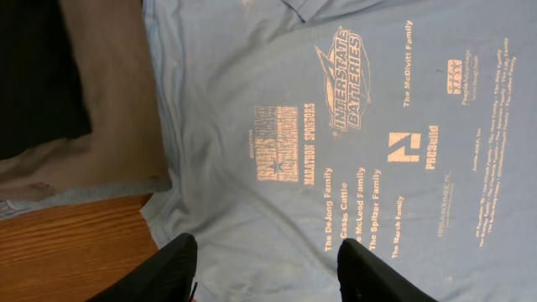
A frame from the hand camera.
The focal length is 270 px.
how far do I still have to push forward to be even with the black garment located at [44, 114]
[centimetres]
Around 13.0 centimetres.

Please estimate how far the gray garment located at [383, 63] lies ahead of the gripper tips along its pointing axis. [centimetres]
Around 26.3 centimetres.

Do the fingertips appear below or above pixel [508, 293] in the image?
Above.

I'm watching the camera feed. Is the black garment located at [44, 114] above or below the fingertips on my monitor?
Above.

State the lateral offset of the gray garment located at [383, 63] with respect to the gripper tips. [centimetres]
13.4 centimetres to the right.

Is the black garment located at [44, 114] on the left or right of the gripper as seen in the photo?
Left.

